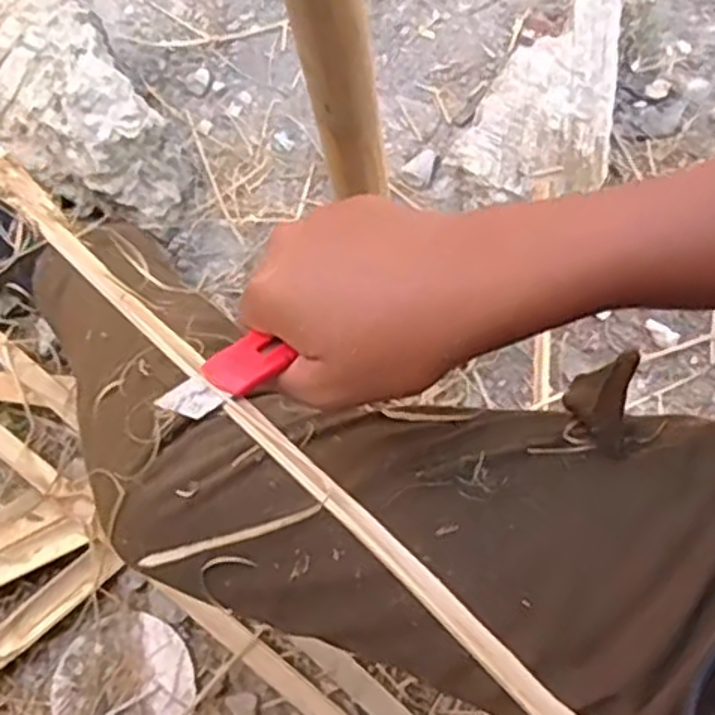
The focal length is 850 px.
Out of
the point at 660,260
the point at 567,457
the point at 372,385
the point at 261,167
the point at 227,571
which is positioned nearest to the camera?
the point at 660,260

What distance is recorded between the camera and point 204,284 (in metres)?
0.840

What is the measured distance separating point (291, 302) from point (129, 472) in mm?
164

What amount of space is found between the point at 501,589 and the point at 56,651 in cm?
50.3

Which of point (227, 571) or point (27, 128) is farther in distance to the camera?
point (27, 128)

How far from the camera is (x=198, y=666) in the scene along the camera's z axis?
70.2 cm

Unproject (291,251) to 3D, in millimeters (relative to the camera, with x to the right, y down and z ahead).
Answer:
(-27, -43, 348)

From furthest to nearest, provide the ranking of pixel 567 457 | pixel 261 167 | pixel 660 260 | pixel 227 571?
pixel 261 167, pixel 227 571, pixel 567 457, pixel 660 260

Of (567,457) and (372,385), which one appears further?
(567,457)

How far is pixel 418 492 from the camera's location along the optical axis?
397 millimetres

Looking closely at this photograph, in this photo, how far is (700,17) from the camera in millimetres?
869

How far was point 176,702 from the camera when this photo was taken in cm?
69.8

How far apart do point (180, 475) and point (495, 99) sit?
50.1 centimetres

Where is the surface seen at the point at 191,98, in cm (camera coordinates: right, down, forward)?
(-17.9, -27.9, 92.5)

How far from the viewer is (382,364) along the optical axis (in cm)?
34.7

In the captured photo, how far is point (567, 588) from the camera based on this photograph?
370 mm

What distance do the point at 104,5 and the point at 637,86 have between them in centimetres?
59.6

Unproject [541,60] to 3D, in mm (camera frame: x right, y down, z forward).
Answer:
(173, -277, 793)

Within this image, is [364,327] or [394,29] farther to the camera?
[394,29]

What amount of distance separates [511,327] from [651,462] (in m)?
0.103

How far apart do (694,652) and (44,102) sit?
2.439ft

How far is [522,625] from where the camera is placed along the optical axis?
0.373 meters

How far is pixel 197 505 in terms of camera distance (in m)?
0.430
